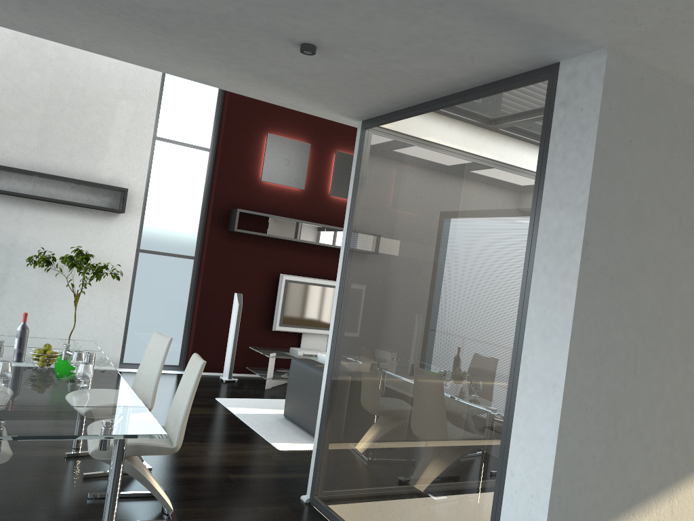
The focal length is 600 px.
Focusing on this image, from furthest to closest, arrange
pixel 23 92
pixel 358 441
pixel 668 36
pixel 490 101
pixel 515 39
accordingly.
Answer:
1. pixel 23 92
2. pixel 358 441
3. pixel 490 101
4. pixel 515 39
5. pixel 668 36

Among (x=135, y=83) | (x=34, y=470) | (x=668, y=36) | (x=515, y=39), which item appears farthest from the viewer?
(x=135, y=83)

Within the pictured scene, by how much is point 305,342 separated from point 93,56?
470cm

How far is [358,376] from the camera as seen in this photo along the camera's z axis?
3.87 metres

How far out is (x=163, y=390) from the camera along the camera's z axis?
6.93 metres

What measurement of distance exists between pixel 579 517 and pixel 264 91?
9.71 feet

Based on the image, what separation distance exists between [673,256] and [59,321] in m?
6.74

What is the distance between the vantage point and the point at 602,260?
257 cm

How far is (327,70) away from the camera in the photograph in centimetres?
329

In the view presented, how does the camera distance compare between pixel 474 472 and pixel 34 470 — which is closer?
pixel 474 472

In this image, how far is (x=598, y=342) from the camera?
2.58 metres

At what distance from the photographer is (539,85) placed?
2.84 meters

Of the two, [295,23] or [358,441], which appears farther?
[358,441]

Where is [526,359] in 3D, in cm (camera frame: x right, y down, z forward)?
(80, 44, 268)

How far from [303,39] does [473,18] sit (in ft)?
2.83

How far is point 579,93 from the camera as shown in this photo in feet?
8.60

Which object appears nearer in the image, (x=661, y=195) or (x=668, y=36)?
(x=668, y=36)

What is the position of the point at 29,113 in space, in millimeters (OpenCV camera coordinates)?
(-3699, -1710, 7002)

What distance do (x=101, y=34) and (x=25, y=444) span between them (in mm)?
3134

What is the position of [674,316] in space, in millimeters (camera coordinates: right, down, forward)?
(1546, 264, 2842)

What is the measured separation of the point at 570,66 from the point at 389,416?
2.10 m

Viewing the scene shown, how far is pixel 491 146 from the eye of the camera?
10.1ft

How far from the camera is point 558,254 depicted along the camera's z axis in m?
2.60
